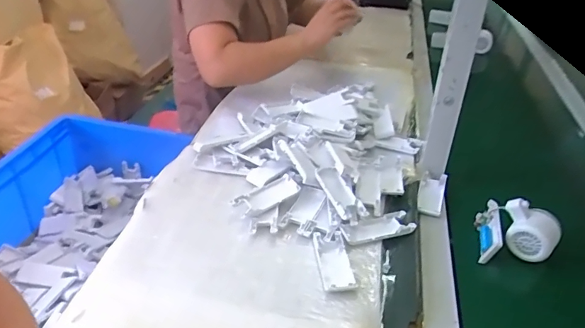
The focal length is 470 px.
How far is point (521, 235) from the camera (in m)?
0.639
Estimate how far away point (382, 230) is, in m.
0.664
